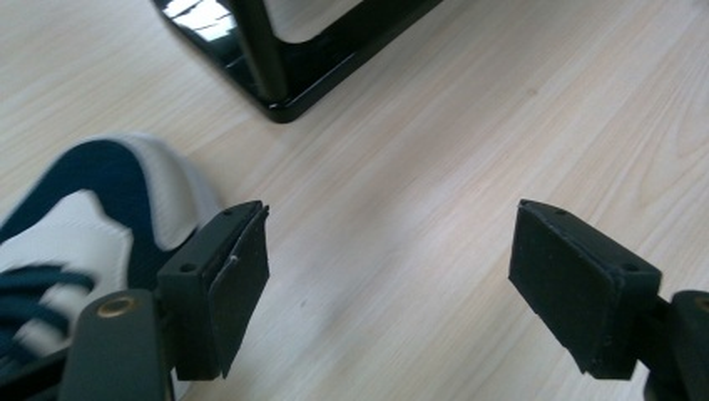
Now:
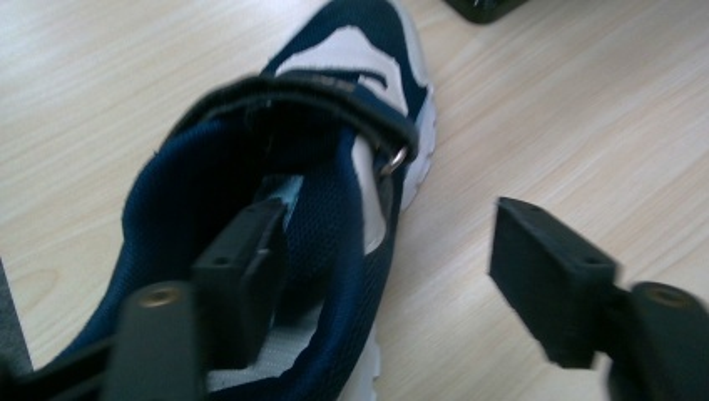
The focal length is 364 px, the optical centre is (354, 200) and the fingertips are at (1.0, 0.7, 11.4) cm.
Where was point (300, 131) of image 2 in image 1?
out of view
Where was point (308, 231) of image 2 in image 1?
out of view
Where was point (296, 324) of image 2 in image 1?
out of view
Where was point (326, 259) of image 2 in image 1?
out of view
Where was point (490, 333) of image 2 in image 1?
out of view
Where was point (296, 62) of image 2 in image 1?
[0, 257]
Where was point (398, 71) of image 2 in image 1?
[128, 245]
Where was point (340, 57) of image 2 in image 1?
[54, 243]
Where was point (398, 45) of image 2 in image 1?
[140, 206]
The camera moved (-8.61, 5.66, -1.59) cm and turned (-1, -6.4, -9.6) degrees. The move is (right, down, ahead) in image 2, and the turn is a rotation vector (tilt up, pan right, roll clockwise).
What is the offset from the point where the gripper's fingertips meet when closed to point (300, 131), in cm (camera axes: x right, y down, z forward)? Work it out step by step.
Match in image 1: out of view, so can't triangulate
Estimated depth ≈ 12.9 cm
Right of the camera = (x - centre x) · depth / focal length = (300 - 354) · 12.9 / 364 = -1.9 cm
Down from the camera = (y - centre y) · depth / focal length = (131 - 200) · 12.9 / 364 = -2.4 cm
Offset = (right, down, depth) - fingertips = (-1.9, -2.4, 12.9) - (1.0, 0.7, 11.4) = (-2.9, -3.1, 1.5) cm
Is that point where the fingertips would close? no
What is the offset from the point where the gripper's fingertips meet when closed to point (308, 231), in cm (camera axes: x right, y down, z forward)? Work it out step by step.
Match in image 1: out of view, so can't triangulate
Estimated depth ≈ 12.4 cm
Right of the camera = (x - centre x) · depth / focal length = (308 - 354) · 12.4 / 364 = -1.6 cm
Down from the camera = (y - centre y) · depth / focal length = (231 - 200) · 12.4 / 364 = 1.1 cm
Offset = (right, down, depth) - fingertips = (-1.6, 1.1, 12.4) - (1.0, 0.7, 11.4) = (-2.6, 0.4, 1.0) cm
Is that point where the fingertips would close? maybe
